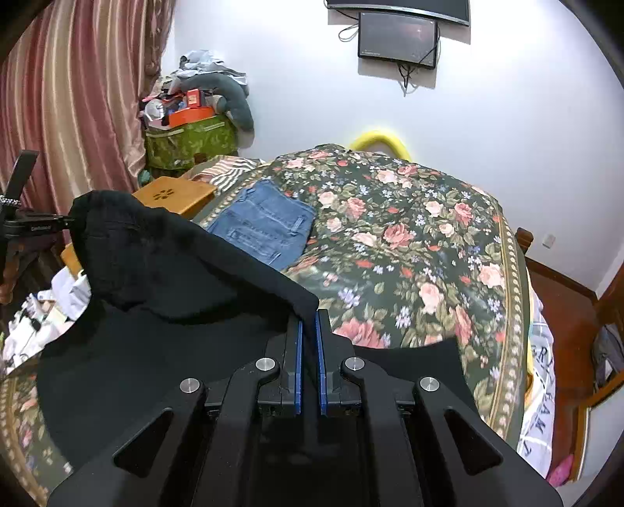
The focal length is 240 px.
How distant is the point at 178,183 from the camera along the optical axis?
751 mm

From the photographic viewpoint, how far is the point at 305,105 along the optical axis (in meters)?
1.237

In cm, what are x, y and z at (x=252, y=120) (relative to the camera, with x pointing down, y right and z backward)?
(-92.1, -34.6, -139.3)

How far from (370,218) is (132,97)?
1.847 m

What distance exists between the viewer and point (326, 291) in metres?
0.294

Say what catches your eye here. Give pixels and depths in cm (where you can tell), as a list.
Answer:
- bed [449, 254]: 39.1 cm
- pants [164, 273]

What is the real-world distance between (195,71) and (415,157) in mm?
1509

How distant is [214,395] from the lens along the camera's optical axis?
6.3 cm

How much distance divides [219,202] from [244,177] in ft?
0.444

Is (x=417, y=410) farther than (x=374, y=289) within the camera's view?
No

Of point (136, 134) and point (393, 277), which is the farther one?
point (136, 134)

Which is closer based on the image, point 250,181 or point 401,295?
point 401,295

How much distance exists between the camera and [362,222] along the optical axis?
525 millimetres

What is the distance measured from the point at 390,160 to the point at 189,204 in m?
0.602

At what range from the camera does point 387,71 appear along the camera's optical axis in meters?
0.916

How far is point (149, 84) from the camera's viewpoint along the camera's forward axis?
46.38 inches

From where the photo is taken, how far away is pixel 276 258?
460 mm

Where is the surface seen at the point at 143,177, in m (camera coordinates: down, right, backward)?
(-0.581, -1.154, -1.378)
